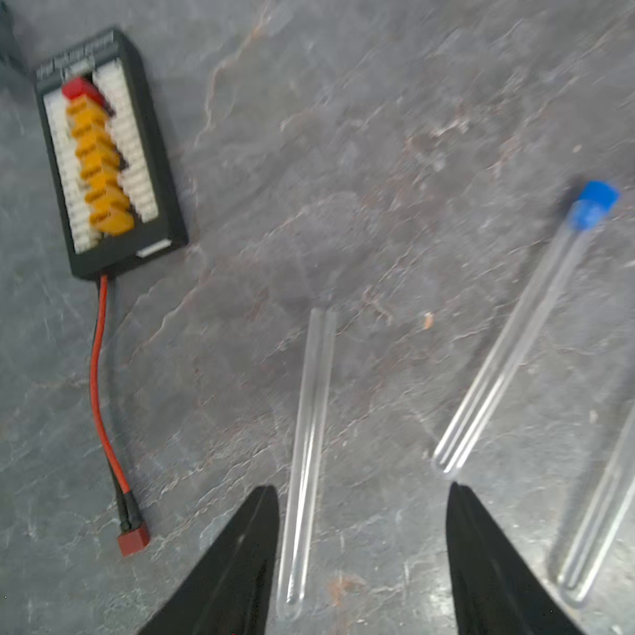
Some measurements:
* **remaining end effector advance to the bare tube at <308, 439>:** 8.3 centimetres
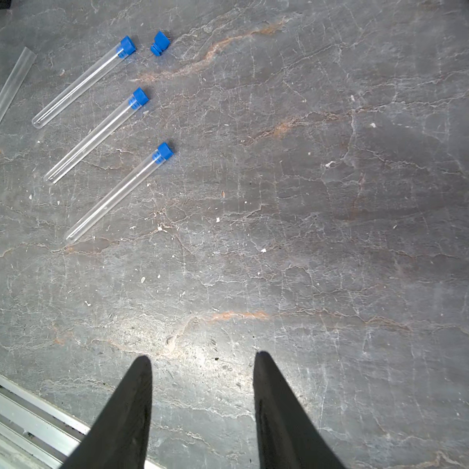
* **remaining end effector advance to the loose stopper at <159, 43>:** 28.7 centimetres
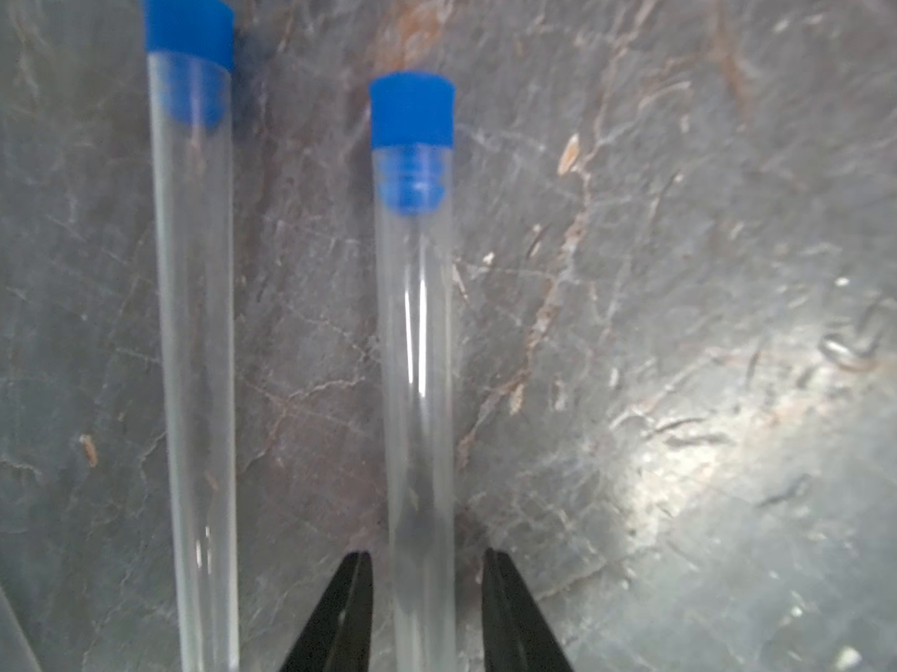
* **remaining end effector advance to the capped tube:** 1.7 centimetres
